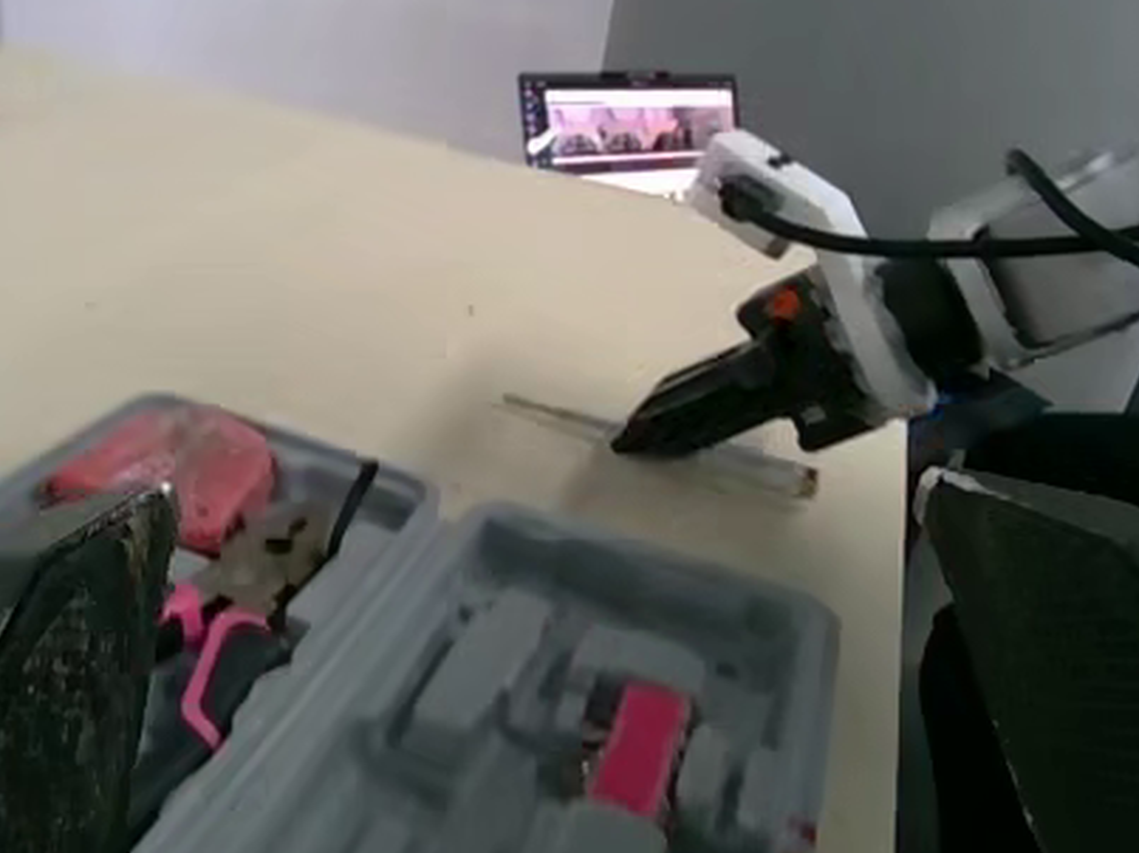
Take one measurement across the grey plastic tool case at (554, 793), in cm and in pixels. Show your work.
True span ≈ 14.0 cm
Edge pixels: (210, 793), (818, 793)
Span in pixels = 818 − 210 = 608 px
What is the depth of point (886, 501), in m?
0.395
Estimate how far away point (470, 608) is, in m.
0.304
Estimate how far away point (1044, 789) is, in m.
0.085
